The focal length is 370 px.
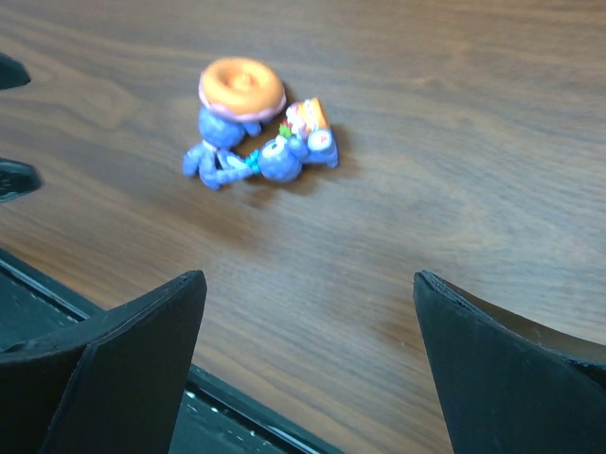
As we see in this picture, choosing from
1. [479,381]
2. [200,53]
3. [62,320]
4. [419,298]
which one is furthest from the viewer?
[62,320]

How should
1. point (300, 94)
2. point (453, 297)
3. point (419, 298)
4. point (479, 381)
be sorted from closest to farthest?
point (479, 381), point (453, 297), point (419, 298), point (300, 94)

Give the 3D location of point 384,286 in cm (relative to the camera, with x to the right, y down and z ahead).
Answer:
(5.0, 3.6, 24.9)

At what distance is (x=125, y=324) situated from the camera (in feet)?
0.29

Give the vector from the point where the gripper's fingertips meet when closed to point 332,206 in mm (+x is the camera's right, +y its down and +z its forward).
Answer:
(17, -36, 115)

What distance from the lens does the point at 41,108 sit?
0.37 m

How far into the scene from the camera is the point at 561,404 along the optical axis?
0.197 feet

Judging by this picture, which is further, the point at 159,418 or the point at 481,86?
the point at 481,86

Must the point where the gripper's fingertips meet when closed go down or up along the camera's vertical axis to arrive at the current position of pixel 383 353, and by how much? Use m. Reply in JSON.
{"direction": "down", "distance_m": 0.062}

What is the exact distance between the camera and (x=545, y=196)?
222 mm

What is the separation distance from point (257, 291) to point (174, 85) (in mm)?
192

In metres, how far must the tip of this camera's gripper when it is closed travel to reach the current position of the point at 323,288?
0.12

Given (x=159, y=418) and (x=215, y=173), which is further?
(x=215, y=173)

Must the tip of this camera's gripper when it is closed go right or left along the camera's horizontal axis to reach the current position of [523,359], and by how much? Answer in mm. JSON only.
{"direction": "right", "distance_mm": 42}

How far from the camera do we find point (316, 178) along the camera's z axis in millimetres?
270

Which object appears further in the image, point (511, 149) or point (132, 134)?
point (132, 134)

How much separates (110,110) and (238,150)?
0.15 meters

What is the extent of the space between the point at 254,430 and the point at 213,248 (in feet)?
0.46

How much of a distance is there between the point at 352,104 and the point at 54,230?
0.992 feet

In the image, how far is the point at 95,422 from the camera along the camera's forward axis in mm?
75

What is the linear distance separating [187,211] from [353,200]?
5.46 inches

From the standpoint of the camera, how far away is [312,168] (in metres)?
0.27

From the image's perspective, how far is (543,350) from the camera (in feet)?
0.22

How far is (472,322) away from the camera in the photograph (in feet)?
0.31

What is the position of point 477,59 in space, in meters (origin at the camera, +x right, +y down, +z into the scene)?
(0.109, -0.113, 0.240)

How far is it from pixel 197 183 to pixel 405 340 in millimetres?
199

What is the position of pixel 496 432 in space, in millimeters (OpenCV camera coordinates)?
(41, 45, 82)
